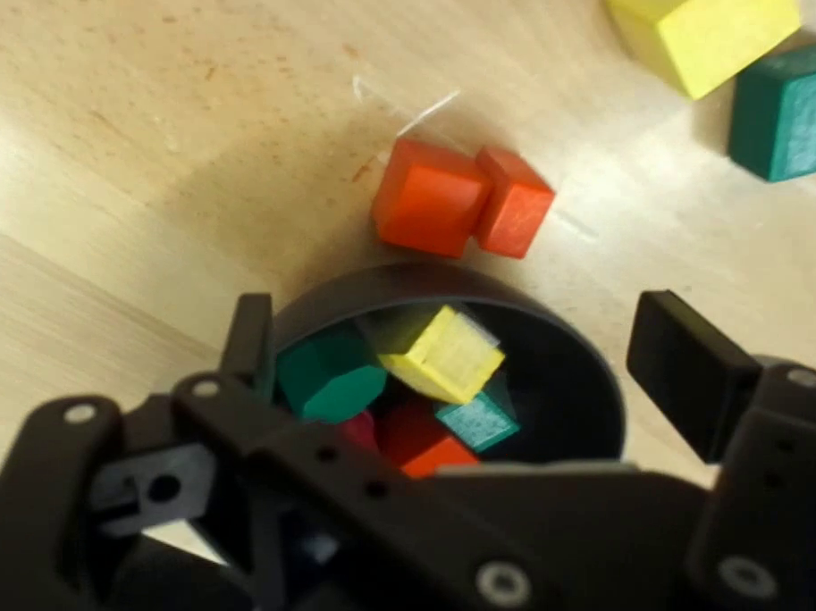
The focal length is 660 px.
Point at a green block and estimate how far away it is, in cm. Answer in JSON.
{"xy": [804, 111], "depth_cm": 23.7}
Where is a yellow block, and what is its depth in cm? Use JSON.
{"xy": [706, 26], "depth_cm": 21.0}
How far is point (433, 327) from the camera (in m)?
0.26
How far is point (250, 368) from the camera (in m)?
0.12
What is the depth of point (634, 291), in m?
0.31
